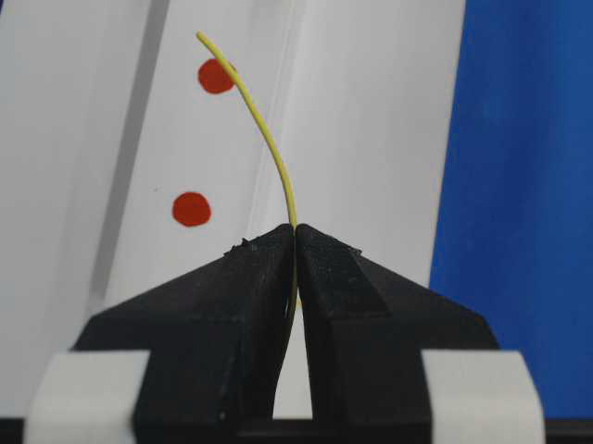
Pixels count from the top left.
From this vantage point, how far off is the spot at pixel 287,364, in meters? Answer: Approx. 0.267m
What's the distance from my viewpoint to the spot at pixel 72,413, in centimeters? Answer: Approx. 6.2cm
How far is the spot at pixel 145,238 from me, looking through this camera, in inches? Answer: Approx. 10.0in
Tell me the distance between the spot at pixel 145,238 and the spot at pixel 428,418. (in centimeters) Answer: Approx. 20.7cm
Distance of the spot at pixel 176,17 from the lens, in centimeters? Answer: Approx. 26.3cm
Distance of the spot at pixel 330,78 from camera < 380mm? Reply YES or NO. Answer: YES
